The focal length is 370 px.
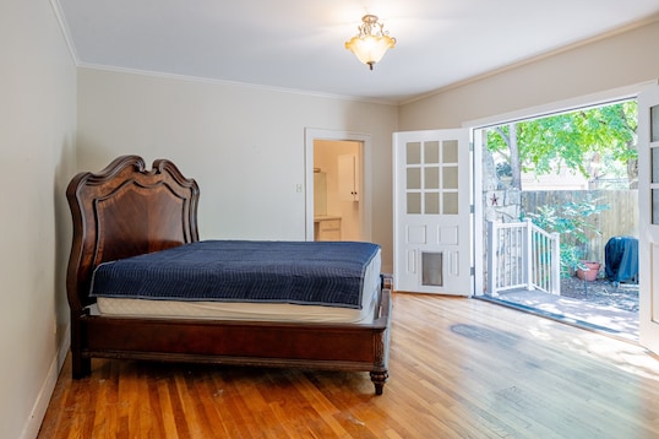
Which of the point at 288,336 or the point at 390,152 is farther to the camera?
the point at 390,152

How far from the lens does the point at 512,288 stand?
193 inches

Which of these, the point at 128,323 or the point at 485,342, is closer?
the point at 128,323

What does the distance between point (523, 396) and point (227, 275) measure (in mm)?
1906

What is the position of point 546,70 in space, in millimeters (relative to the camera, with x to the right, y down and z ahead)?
(2080, -1424, 3447)

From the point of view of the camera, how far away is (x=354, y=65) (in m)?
3.74

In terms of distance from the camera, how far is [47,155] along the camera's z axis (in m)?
2.33

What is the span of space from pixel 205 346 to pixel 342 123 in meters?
3.45

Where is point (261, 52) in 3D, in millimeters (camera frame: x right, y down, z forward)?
(-620, -1535, 3379)

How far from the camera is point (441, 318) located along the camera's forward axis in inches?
143

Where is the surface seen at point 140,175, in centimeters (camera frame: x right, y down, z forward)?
(-162, -38, 322)

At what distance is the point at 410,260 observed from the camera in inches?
182

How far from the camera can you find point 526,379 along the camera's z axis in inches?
93.0

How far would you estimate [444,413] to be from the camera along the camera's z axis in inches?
79.0

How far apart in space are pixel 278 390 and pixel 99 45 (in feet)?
10.4

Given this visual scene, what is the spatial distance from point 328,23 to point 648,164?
262 centimetres

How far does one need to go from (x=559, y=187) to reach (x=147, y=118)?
6559 millimetres

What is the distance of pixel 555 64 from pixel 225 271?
3436 mm

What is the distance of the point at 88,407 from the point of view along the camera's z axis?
2.17 m

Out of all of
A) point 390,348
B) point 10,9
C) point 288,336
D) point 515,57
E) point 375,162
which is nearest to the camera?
point 10,9

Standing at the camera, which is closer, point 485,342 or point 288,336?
point 288,336

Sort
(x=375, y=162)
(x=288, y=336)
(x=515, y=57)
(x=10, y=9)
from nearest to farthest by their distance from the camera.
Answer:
(x=10, y=9) → (x=288, y=336) → (x=515, y=57) → (x=375, y=162)

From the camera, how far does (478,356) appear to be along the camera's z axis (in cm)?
272
